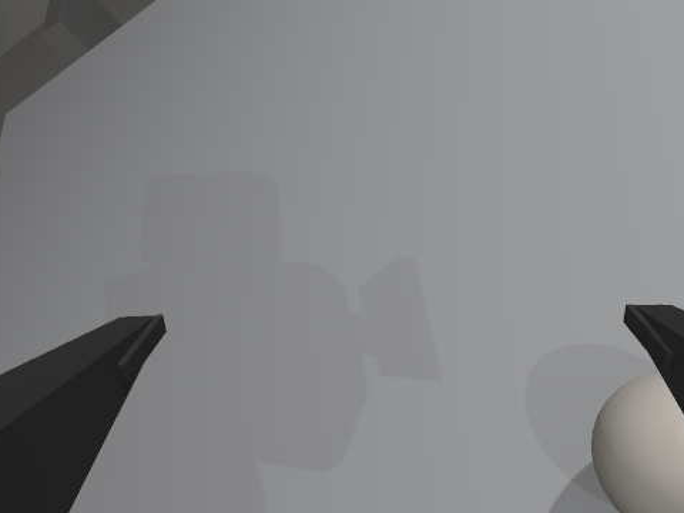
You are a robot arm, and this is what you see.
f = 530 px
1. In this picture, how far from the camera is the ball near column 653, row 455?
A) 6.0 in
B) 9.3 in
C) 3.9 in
A
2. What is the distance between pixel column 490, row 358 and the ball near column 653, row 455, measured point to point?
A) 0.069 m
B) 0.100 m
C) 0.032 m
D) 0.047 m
B
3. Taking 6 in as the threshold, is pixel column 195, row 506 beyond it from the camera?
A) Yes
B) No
A
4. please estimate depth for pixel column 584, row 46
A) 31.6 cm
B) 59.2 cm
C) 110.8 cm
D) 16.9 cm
A
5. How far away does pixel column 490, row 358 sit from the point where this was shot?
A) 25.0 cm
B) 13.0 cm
A
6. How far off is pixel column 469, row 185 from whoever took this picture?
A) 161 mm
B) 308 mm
B
